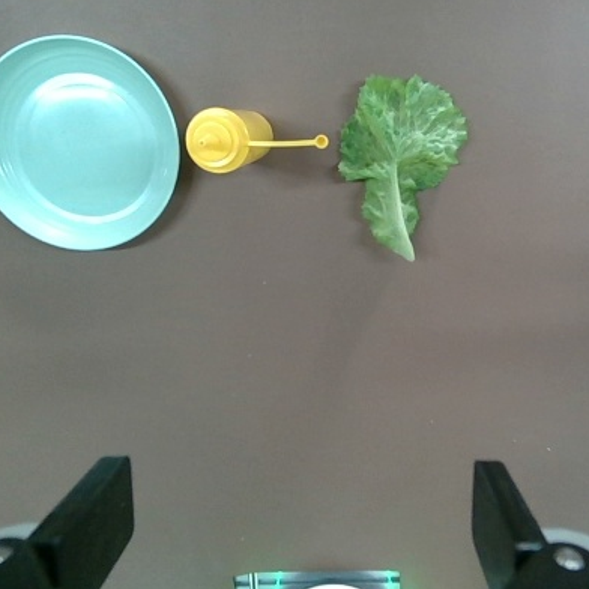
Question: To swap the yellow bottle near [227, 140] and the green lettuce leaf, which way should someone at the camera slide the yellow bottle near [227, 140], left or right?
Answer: right

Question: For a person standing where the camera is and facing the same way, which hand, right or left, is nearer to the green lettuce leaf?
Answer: right

